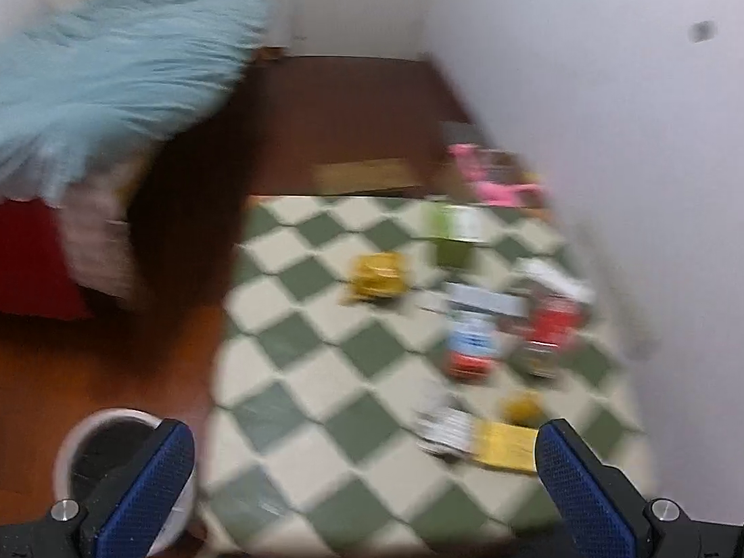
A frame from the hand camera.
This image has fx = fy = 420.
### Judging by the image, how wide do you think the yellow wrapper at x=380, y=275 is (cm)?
7.3 cm

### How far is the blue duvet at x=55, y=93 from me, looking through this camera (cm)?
77.5 cm

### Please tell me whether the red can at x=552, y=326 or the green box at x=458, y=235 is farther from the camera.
The green box

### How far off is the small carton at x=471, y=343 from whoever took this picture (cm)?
49.9 cm

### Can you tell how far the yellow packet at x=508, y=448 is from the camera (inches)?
17.1 in

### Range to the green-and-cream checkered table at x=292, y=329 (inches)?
20.8 in

